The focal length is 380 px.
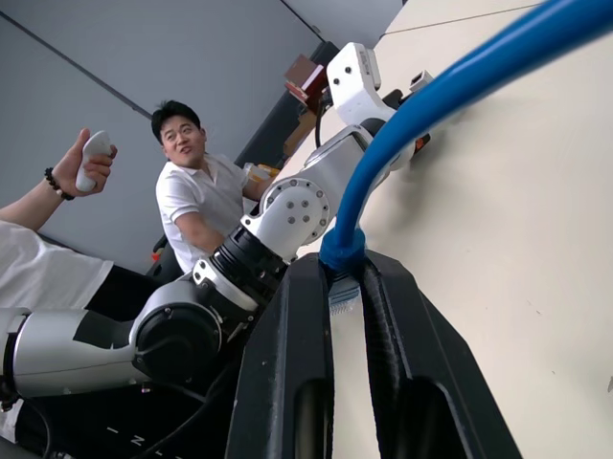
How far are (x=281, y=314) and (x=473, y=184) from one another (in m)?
0.27

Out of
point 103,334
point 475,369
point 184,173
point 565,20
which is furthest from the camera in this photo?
point 184,173

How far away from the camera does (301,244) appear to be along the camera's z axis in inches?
12.43

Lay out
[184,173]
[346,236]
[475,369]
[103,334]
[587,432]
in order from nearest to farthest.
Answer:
[475,369]
[346,236]
[587,432]
[103,334]
[184,173]

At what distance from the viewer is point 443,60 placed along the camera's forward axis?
0.44 m

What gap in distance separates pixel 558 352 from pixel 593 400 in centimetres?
2.5

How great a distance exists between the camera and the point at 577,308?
191mm

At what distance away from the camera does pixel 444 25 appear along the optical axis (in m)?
0.49

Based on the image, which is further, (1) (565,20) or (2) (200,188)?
(2) (200,188)

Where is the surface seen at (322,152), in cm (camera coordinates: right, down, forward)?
(1.7, -6.5, 31.8)

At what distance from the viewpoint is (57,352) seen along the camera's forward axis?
290mm

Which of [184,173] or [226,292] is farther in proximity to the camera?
[184,173]

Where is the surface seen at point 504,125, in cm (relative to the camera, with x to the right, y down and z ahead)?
(16.2, -8.3, 30.0)

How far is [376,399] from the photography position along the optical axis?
0.07 meters

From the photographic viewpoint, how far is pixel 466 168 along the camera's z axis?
311 mm

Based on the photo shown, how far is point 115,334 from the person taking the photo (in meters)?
0.31

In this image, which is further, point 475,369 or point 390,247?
point 390,247

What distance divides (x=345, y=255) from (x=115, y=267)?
91.0cm

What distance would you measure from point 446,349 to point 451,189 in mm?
275

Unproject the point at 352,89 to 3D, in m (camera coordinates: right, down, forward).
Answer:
(0.045, -0.123, 0.329)

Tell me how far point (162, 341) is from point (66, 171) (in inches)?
26.36

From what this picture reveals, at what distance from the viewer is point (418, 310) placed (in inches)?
2.73

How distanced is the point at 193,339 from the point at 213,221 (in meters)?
0.90
